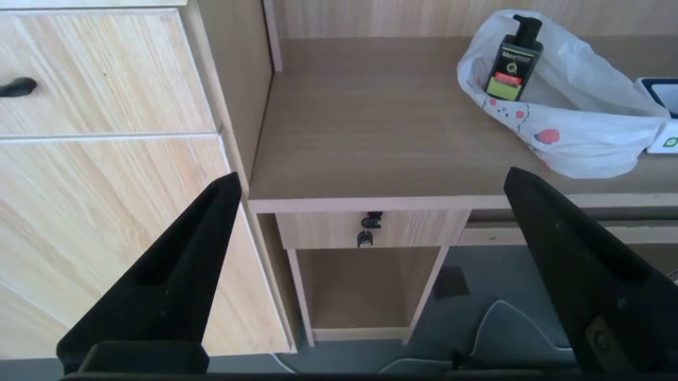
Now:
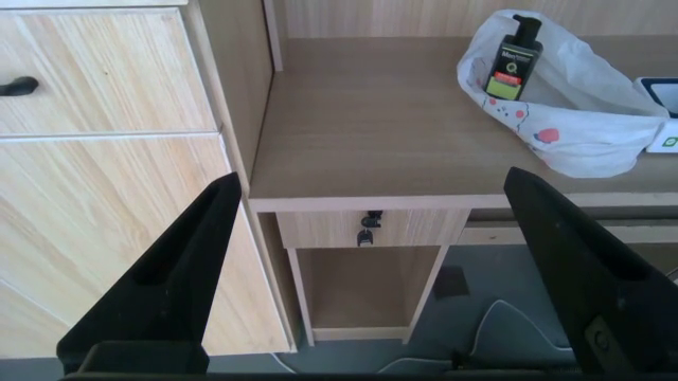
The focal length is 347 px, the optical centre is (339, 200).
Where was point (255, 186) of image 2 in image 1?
[255, 188]
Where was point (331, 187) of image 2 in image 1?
[330, 188]
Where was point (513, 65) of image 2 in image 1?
[513, 65]
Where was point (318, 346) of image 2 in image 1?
[318, 347]
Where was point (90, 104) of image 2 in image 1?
[89, 105]
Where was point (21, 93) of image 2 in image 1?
[20, 94]
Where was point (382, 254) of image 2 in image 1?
[382, 255]
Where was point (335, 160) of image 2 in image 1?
[335, 161]
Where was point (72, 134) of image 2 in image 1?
[71, 136]
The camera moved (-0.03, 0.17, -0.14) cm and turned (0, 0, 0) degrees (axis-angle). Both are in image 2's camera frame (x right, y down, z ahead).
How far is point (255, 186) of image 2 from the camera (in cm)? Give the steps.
In image 1: (255, 188)
Lens distortion: small
Without the rotation = (255, 188) rotated by (0, 0, 0) degrees = (255, 188)
Parallax in y = 188 - 186 = 2 px, too small to triangulate
Depth ~ 49.0 cm
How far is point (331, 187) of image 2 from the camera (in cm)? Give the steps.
In image 1: (330, 188)
Lens distortion: small
Without the rotation = (330, 188) rotated by (0, 0, 0) degrees = (330, 188)
Parallax in x = 330 - 331 = -1 px, too small to triangulate
Depth ~ 48.8 cm
